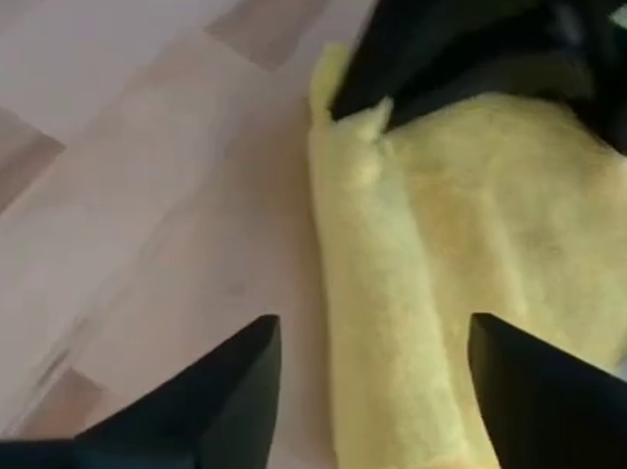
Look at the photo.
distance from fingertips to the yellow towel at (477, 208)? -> Distance is 10 cm.
